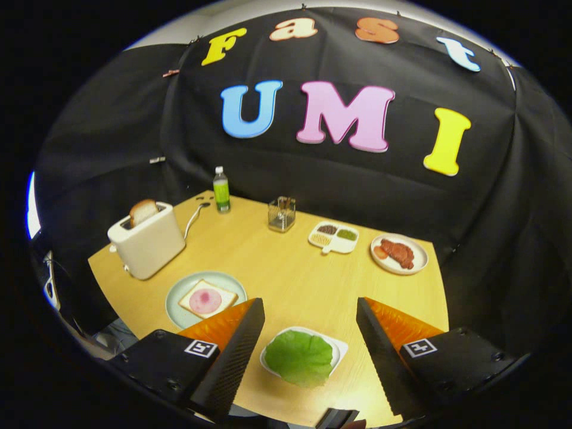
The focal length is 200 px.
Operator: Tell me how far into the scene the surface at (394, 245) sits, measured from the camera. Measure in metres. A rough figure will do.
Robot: 0.54
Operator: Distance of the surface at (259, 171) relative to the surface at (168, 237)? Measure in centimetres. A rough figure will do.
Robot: 54
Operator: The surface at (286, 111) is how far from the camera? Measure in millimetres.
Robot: 692
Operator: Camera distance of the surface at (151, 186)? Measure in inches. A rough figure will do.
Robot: 40
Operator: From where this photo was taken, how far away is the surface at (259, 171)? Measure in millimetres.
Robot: 885
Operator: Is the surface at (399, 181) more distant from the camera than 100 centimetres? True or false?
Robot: false
